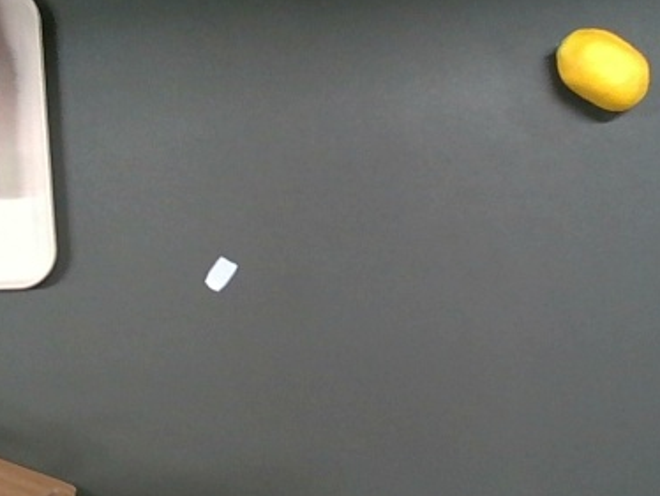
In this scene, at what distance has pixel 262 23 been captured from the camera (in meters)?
0.614

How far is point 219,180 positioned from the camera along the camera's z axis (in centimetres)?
61.7

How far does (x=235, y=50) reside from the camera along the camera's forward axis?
61.6cm

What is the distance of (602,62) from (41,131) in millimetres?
487

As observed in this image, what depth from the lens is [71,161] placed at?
2.049ft

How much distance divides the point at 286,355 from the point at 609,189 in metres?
0.324

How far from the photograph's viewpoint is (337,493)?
60.5 centimetres

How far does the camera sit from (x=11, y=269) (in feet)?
2.044

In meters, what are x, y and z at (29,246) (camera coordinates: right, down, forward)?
(-0.269, -0.001, 0.623)

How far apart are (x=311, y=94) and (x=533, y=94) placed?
0.196 m

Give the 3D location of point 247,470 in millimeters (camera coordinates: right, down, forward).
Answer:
(-74, 202, 610)

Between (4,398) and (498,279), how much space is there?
46.0 cm

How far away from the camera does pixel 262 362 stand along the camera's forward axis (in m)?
0.611

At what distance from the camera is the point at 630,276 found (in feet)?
1.945

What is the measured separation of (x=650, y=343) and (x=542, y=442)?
0.431ft

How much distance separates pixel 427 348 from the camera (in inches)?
23.74

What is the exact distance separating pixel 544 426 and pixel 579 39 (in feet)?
1.098

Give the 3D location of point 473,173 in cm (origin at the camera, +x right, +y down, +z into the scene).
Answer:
(12.8, -6.5, 60.2)
